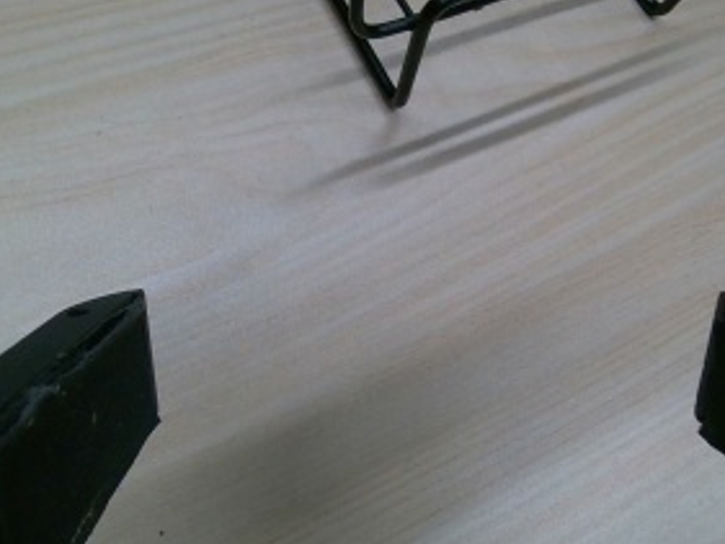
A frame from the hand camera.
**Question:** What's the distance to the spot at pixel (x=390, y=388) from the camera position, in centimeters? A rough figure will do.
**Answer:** 14 centimeters

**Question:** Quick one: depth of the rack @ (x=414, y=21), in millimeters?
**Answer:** 136 millimeters

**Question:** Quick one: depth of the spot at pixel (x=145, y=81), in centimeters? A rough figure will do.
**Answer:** 16 centimeters

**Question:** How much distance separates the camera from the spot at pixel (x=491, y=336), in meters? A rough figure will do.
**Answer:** 0.15 meters

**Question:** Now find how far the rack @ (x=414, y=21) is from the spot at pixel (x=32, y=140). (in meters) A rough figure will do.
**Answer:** 0.11 meters

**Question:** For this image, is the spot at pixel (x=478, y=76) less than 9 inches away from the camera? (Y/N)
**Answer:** Y

